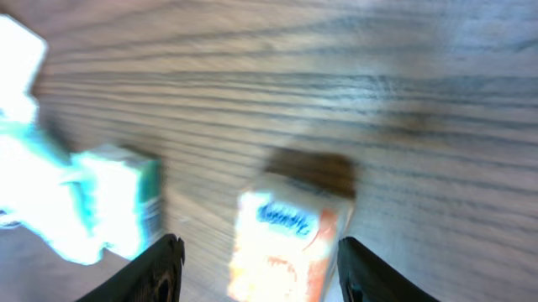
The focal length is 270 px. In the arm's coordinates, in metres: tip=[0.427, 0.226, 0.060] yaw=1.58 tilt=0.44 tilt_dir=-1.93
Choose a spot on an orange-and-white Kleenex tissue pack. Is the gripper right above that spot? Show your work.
Orange-and-white Kleenex tissue pack: at (294, 216)
Going straight down, the gripper lands at: (296, 207)
Error right in the image ≈ 0.000 m
Error up in the image ≈ -0.004 m
Image right, in the arm's axes = (cos(yaw), sin(yaw)) = (cos(1.58), sin(1.58)) = (-0.009, 1.000)
Image up, in the arm's axes = (-sin(yaw), cos(yaw)) = (-1.000, -0.009)
Move = error right · image right + error up · image up = 0.000 · (-0.009, 1.000) + (-0.004) · (-1.000, -0.009) = (0.004, 0.000) m
Target = tip + move = (0.427, 0.226) + (0.004, 0.000) = (0.431, 0.226) m
Distance to move = √(0.004² + 0.000²) = 0.004 m
Lined up (within 0.02 m)? 0.004 < 0.02, so yes
